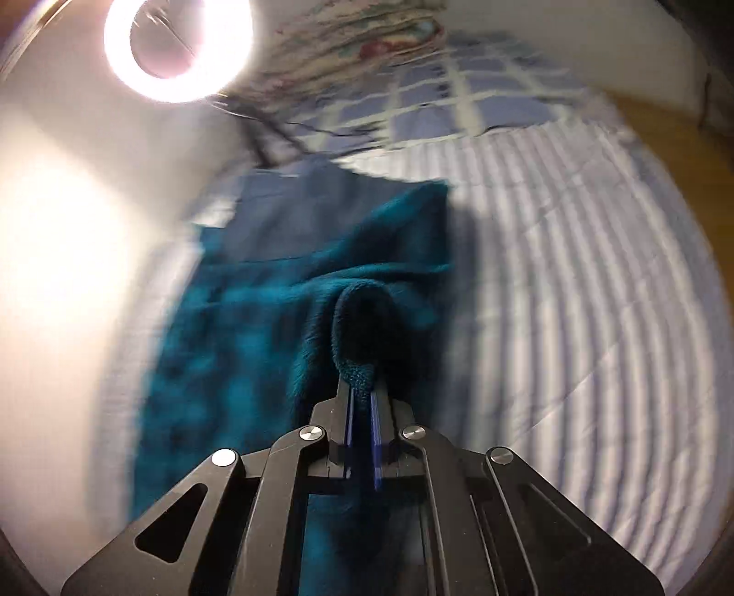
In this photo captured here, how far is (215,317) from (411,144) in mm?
327

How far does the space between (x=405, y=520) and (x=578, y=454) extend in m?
0.121

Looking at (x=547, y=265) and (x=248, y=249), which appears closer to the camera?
(x=547, y=265)

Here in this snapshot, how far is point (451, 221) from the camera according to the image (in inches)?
9.76

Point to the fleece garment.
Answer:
[257,330]

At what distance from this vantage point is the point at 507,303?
0.630 feet

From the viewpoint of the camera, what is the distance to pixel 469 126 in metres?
0.315

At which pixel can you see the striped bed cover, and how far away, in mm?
(573, 298), 170 mm

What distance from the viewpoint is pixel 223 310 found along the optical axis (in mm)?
270

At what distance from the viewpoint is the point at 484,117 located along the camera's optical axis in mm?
314

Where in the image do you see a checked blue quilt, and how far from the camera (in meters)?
(458, 92), 0.385 meters

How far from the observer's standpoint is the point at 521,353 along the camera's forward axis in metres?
0.172

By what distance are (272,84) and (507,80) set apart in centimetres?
72.4

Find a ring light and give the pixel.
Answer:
[176, 44]

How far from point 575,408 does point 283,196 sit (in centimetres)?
36.1

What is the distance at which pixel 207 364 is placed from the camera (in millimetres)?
248

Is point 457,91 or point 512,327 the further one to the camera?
point 457,91

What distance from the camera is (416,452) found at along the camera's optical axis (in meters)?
0.072

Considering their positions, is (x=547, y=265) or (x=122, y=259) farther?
(x=122, y=259)

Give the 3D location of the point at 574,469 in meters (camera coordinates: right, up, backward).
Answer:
(0.137, -0.106, -0.118)

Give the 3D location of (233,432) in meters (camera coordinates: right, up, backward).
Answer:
(-0.106, -0.110, -0.207)
